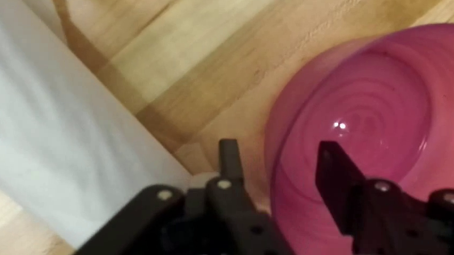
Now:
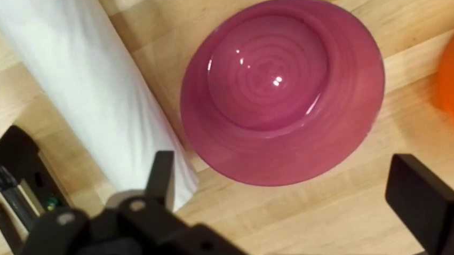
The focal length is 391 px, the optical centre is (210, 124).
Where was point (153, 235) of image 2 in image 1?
on the gripper
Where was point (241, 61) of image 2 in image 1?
[318, 125]
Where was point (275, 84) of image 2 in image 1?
[366, 140]
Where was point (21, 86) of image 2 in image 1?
[37, 233]
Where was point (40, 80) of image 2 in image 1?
[68, 235]
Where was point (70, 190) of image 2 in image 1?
out of view
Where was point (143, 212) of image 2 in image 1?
on the gripper
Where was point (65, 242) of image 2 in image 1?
on the gripper
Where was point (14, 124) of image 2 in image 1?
out of view
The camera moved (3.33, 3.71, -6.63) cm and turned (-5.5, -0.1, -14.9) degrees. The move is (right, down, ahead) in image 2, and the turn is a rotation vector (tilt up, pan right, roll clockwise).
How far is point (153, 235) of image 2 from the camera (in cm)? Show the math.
In image 1: it moves with the camera, so can't triangulate
Depth ~ 9.8 cm
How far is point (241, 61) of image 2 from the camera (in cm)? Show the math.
In image 1: (318, 125)
Lens distortion: small
Without the rotation = (318, 125) rotated by (5.5, 0.1, 14.9) degrees = (320, 116)
Disparity in x = 320 - 241 = 79 px
Pixels from centre = 320 - 210 = 110 px
Depth = (focal length * move right - pixels from centre * move ahead) / disparity = (391 * 3.33 - 110 * (-6.63)) / 79 = (1302.03 - (-729.3)) / 79 = 2031.33 / 79 = 25.7 cm
